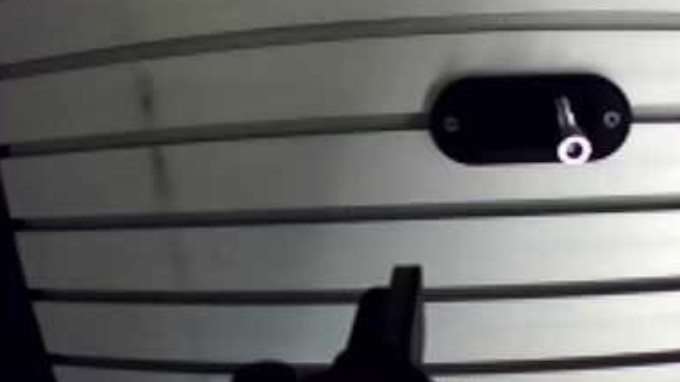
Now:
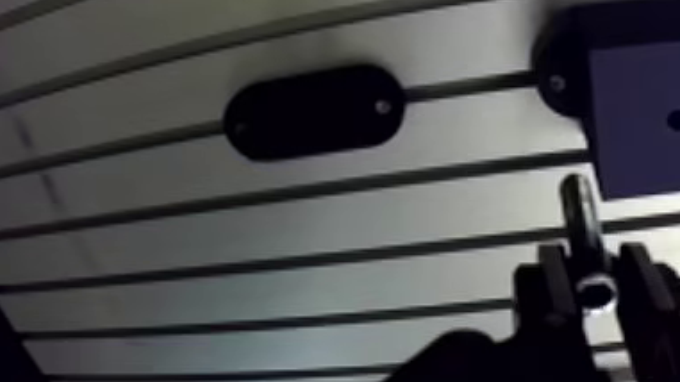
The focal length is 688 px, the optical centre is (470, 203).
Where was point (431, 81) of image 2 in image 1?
[654, 101]
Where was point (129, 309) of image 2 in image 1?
[215, 338]
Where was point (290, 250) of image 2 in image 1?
[448, 279]
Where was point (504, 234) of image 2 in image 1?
[679, 278]
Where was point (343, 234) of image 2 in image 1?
[516, 265]
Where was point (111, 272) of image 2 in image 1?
[207, 287]
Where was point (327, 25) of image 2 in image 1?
[555, 29]
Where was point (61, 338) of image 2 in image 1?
[107, 367]
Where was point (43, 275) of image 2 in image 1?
[110, 283]
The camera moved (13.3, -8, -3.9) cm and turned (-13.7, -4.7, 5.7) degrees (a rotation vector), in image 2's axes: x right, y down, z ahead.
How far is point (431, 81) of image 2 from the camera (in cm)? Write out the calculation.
In image 1: (654, 101)
Lens distortion: small
With the camera's turn undone = (654, 101) rotated by (13.7, 4.7, -5.7) degrees = (711, -105)
Parallax in x = 711 - 431 = 280 px
Pixels from centre = 711 - 470 = 241 px
Depth = (focal length * move right - pixels from centre * move ahead) / parallax = (688 * 13.3 - 241 * (-3.9)) / 280 = (9150.4 - (-939.9)) / 280 = 10090.3 / 280 = 36.0 cm
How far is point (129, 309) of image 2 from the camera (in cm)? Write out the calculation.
In image 1: (215, 338)
Lens distortion: too large to triangulate
Depth: about 46.1 cm
